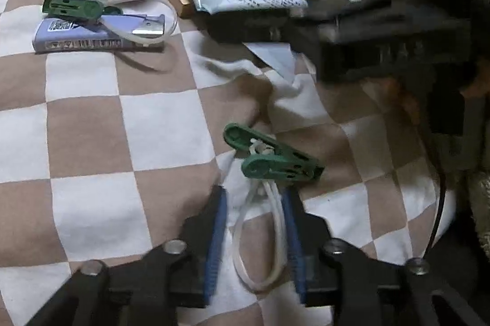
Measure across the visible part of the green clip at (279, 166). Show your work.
Physical span: about 4.5 cm
Opposite edges: (227, 143), (311, 180)
Span in pixels = sqrt((311 - 227)^2 + (180 - 143)^2) = 92 px
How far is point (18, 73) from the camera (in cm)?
10.5
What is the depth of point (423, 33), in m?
0.084
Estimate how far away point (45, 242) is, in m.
0.082
